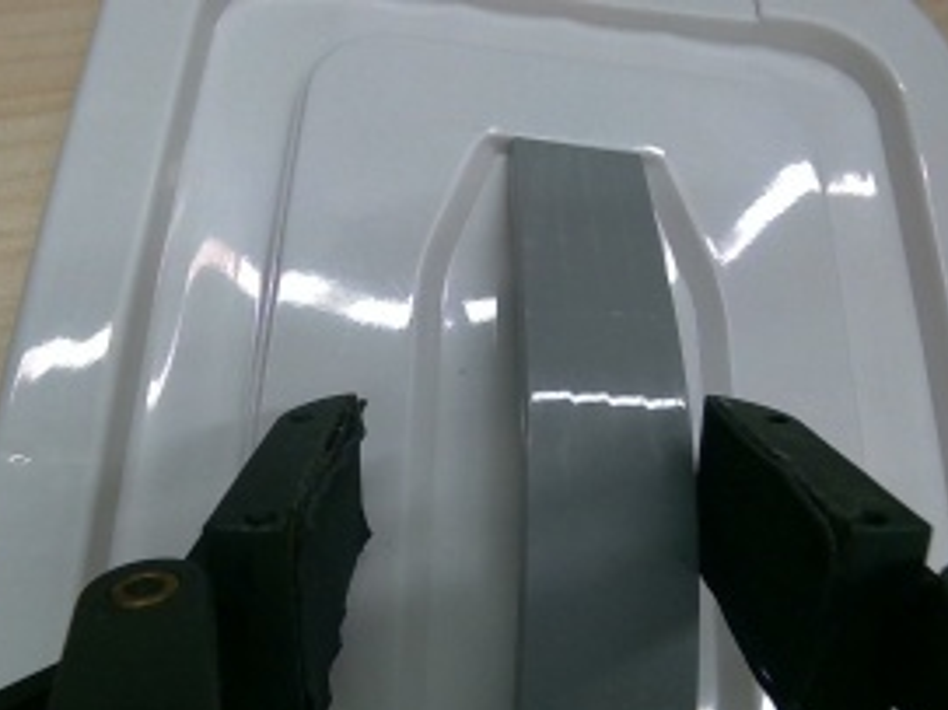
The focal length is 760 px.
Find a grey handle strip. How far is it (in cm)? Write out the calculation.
Location: (610, 585)
Edges: (531, 489), (692, 490)
Apparent span = √((692 − 531)² + (490 − 489)²) = 161 px
Actual span ≈ 2.0 cm
Depth = focal length × actual span ÷ apparent span = 760 × 2.0 ÷ 161 = 9.4 cm
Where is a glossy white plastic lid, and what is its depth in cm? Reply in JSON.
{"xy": [271, 271], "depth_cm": 13.4}
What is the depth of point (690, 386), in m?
0.141
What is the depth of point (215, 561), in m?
0.071
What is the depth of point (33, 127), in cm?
13.5
